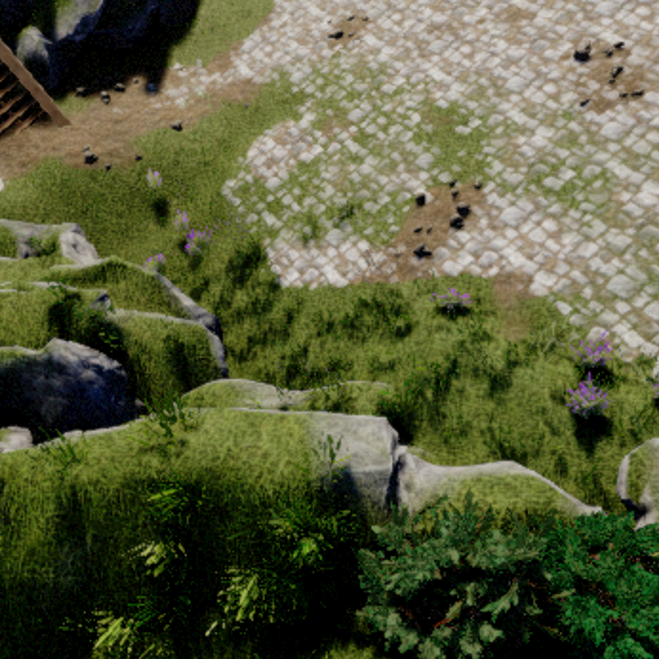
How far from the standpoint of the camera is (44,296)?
513 inches

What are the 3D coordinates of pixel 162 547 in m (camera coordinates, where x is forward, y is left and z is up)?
(7.73, 2.23, -2.92)

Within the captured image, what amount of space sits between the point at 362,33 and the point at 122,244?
353 inches

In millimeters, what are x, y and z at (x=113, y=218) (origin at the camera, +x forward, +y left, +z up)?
(16767, 5877, 2921)

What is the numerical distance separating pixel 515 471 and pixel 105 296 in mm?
9076

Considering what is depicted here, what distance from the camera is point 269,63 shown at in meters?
19.2

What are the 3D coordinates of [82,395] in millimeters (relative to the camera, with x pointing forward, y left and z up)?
(11464, 4768, -1296)

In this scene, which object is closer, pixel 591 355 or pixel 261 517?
pixel 261 517

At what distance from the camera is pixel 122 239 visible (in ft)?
54.3

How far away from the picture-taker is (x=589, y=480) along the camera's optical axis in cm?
954

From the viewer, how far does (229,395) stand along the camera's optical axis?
11593 mm

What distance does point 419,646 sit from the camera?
6.90 meters

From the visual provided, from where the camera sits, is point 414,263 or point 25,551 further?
point 414,263

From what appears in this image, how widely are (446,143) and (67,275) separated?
9109 mm

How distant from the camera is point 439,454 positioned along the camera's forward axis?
10.5 m

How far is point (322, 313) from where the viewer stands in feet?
44.7

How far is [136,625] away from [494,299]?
28.9 feet

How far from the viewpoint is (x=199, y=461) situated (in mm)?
8220

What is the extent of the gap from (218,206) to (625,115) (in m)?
9.66

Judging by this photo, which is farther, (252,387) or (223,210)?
(223,210)

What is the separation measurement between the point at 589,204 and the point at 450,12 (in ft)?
25.4

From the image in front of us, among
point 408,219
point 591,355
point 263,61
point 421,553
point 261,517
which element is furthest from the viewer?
point 263,61

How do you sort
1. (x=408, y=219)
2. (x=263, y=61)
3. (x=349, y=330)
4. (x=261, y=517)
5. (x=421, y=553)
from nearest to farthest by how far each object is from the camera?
(x=421, y=553) < (x=261, y=517) < (x=349, y=330) < (x=408, y=219) < (x=263, y=61)
